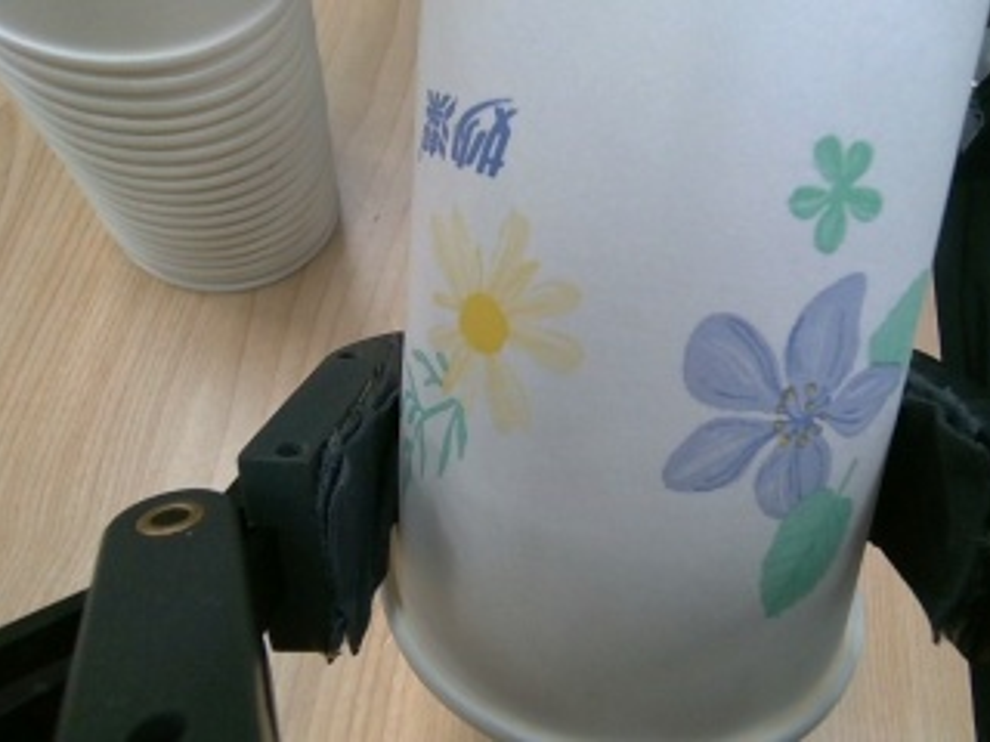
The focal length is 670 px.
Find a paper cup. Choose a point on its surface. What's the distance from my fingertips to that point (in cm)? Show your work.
Where the fingertips would meet: at (610, 415), depth ≈ 11.4 cm
Paper cup: at (688, 153), depth ≈ 5.5 cm
Ahead = object depth − fingertip depth = 5.5 − 11.4 = -5.9 cm
Right of the fingertips ≈ 0.1 cm
Down from the fingertips ≈ -2.5 cm
Total distance = √(ahead² + right² + down²) = √((-5.9)² + 0.1² + (-2.5)²) = 6.4 cm
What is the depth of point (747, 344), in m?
0.061
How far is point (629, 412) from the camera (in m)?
0.063
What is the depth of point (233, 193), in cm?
17.7
